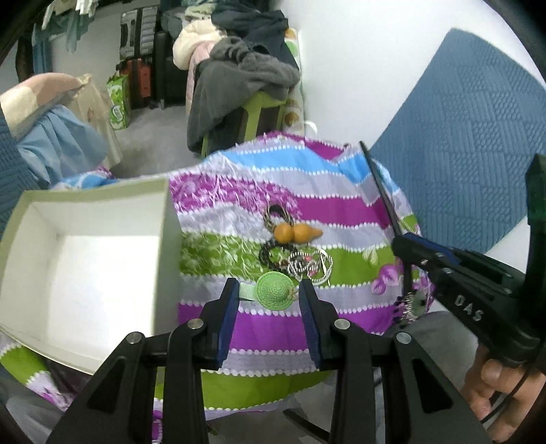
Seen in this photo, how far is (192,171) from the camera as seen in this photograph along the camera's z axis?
30.0cm

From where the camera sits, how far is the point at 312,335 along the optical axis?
8.2cm

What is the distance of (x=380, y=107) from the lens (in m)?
0.44

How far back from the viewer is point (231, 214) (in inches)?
11.57

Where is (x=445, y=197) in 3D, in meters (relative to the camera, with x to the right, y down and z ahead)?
(0.334, -0.060, 0.289)

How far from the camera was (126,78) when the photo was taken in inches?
33.12

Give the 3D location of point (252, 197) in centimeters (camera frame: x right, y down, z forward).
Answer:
(-2.5, -5.1, 33.0)

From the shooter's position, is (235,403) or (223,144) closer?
(235,403)

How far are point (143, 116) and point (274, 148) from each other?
130.9cm

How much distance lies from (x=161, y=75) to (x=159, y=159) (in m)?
0.69

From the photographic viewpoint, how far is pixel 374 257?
1.074ft

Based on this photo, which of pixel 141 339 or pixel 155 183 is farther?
pixel 155 183

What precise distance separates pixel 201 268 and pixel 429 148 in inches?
17.98

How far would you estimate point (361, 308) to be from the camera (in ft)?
0.88

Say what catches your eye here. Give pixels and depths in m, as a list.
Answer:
- open white box (164,218): 0.160 m
- striped cloth (341,211): 0.371 m
- green hat-shaped hair clip (273,290): 0.119 m

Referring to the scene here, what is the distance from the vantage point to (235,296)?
106mm

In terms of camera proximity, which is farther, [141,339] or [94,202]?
[94,202]

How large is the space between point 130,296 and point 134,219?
0.310ft
